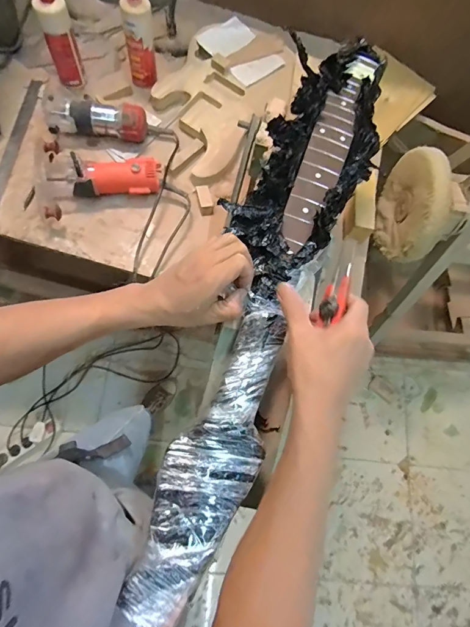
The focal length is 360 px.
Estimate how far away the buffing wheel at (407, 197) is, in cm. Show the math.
Edge pixels: (427, 146), (401, 262)
True size ≈ 29.7 cm
Size in pixels = √((427 − 401)² + (262 − 146)²) = 119 px
Distance from the camera = focal length × true size / size in pixels = 360 × 29.7 / 119 = 89.8 cm
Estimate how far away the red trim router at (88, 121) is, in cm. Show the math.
Edge pixels: (43, 111), (147, 125)
True size ≈ 24.8 cm
Size in pixels = √((147 − 43)² + (125 − 111)²) = 105 px
Distance from the camera = focal length × true size / size in pixels = 360 × 24.8 / 105 = 85.0 cm
